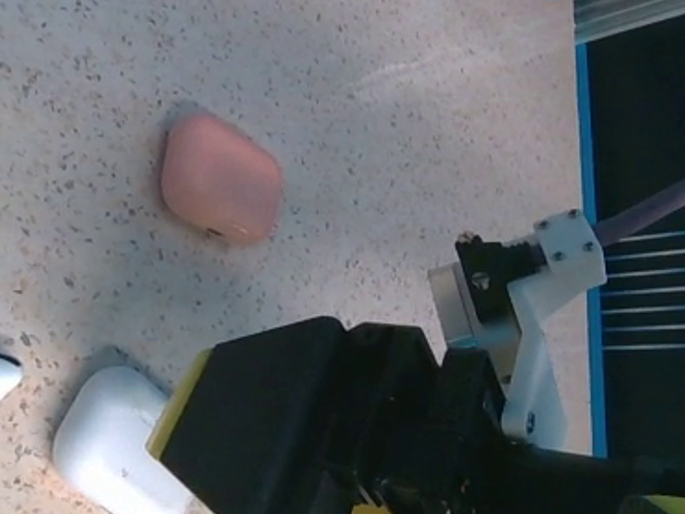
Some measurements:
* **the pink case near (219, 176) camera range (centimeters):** 28.5
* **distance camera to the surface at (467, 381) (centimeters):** 17.8
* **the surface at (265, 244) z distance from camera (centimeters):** 33.6
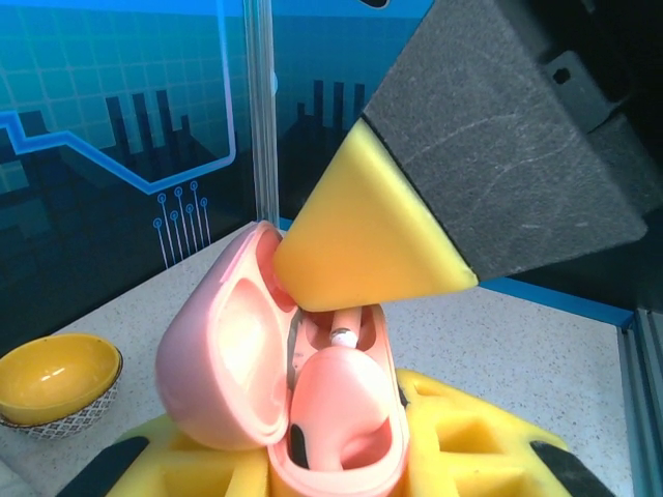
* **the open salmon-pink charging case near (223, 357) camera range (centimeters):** 4.9
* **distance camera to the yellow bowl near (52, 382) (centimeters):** 43.5
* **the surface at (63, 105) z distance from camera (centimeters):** 51.4
